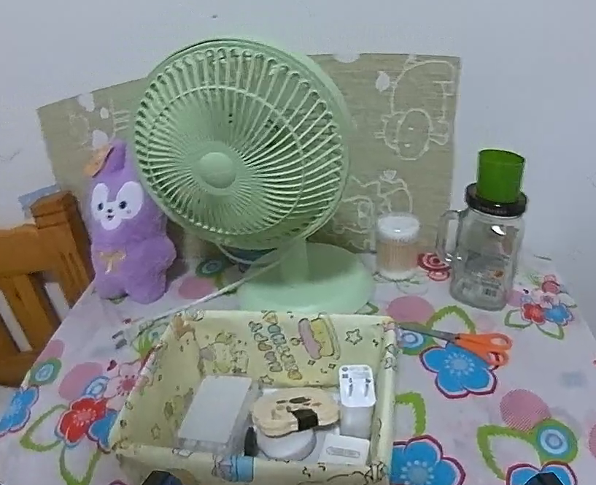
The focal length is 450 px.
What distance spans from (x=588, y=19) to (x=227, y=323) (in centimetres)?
57.6

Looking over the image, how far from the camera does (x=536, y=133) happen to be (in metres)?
0.54

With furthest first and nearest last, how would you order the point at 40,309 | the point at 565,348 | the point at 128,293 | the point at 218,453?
the point at 40,309
the point at 128,293
the point at 565,348
the point at 218,453

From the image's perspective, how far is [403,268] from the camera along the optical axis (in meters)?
0.57

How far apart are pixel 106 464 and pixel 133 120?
0.33m

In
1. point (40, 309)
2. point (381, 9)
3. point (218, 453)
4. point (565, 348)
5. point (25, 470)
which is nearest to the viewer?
point (218, 453)

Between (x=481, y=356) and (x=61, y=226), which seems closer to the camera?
(x=481, y=356)

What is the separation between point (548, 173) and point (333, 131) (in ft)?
1.22

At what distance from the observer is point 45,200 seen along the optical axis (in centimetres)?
63.2

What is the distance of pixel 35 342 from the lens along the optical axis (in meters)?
0.79

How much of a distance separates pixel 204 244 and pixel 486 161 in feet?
1.38

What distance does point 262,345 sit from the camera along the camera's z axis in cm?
39.4

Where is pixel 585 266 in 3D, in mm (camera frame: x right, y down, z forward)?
(459, 17, 621)

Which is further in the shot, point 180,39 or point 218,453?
point 180,39

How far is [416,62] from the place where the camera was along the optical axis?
0.53 metres

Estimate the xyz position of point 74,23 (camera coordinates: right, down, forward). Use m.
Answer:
(-0.317, -0.330, 0.531)

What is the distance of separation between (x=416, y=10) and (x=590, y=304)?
550 mm

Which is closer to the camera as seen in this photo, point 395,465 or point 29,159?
point 395,465

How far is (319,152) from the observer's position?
378 millimetres

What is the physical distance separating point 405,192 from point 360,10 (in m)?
0.26

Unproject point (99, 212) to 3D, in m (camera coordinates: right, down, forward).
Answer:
(-0.272, -0.054, 0.580)

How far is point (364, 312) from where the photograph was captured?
52.7 centimetres

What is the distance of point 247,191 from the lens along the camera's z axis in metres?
0.39
